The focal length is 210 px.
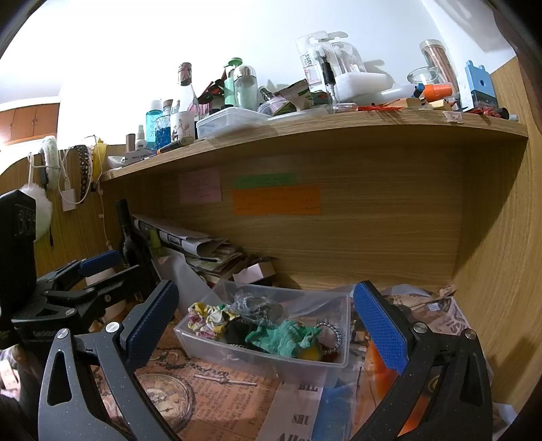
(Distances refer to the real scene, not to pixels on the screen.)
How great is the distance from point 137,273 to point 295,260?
0.375 meters

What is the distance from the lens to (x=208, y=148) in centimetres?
23.0

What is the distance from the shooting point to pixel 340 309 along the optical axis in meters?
0.357

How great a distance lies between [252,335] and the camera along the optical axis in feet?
0.900

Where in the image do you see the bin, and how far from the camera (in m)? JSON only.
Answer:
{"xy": [250, 353], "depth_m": 0.233}

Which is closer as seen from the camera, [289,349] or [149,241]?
[289,349]

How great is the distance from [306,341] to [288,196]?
0.942ft

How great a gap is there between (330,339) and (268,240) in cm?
26.1

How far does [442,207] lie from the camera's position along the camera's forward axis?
300 millimetres

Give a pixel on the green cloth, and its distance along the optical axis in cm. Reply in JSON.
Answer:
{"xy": [284, 336], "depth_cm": 24.6}

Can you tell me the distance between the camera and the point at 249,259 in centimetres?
44.9

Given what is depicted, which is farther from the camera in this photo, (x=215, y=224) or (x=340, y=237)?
(x=215, y=224)

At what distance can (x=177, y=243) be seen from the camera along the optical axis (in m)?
0.422

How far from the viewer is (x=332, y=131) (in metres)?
0.189

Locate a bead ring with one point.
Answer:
[330, 334]

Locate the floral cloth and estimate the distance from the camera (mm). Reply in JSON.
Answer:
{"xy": [206, 319], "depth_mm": 287}

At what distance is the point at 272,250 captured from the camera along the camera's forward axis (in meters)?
0.482

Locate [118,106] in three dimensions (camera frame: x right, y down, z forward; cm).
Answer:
(-62.8, -50.2, 61.9)

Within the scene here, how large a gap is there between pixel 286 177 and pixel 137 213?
1.342 ft

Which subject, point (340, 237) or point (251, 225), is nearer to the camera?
point (340, 237)

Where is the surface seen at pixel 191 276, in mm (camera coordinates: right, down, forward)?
(-160, 113, 420)
